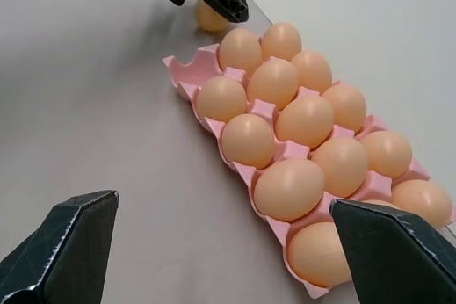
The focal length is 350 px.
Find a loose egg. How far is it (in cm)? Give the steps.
Location: (211, 16)
Endpoints: (195, 8), (221, 31)
Span in the image = sqrt((221 - 195)^2 + (31 - 8)^2) = 35 px
Physical span ≈ 3.6 cm
Depth = focal length * physical span / span in the image = 350 * 3.6 / 35 = 36.0 cm
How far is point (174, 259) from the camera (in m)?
0.233
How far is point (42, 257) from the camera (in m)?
0.061
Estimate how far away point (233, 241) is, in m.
0.247
